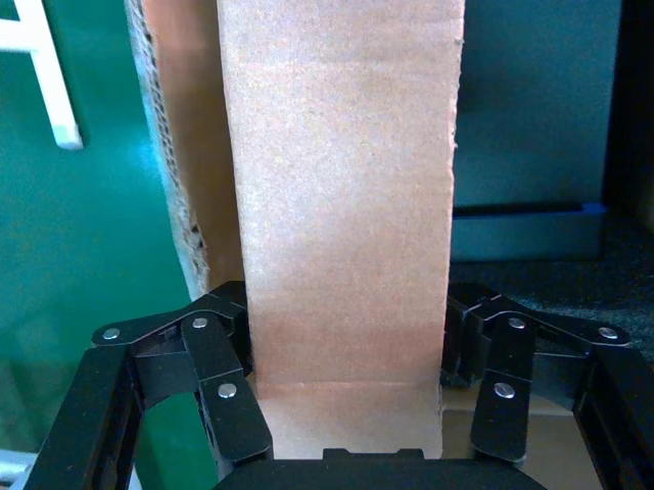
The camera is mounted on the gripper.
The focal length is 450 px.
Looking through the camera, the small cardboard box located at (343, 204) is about 4.5 inches away.
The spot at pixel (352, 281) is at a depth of 4.7 inches.
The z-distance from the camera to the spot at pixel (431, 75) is 4.1 inches.
